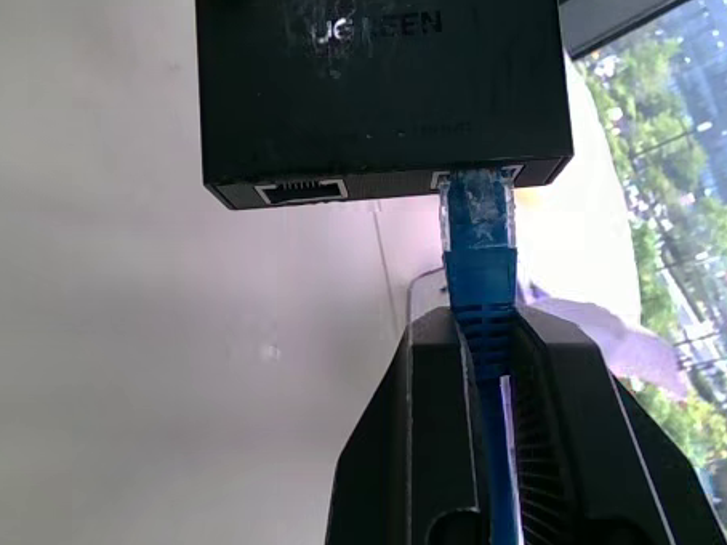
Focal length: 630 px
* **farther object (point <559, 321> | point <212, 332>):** point <212, 332>
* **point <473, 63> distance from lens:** 0.091 meters
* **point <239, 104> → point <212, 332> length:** 0.164 meters
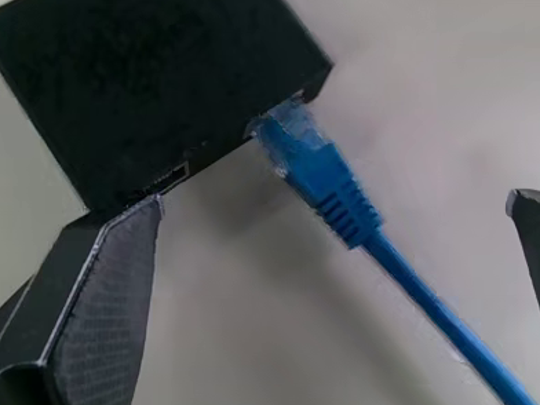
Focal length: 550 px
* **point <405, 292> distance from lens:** 0.105 meters
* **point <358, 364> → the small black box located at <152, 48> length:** 0.075 meters
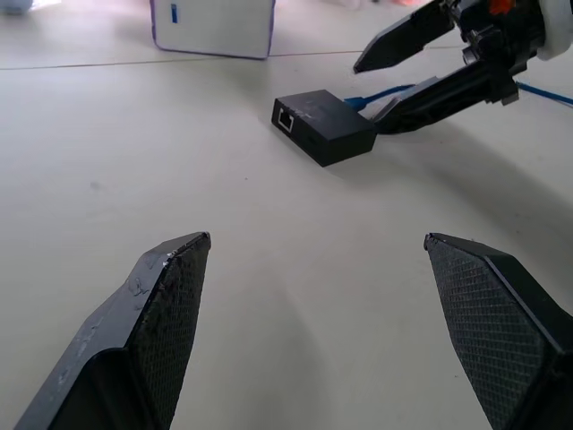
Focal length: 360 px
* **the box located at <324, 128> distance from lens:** 0.211 meters
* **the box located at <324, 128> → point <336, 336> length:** 0.127 meters
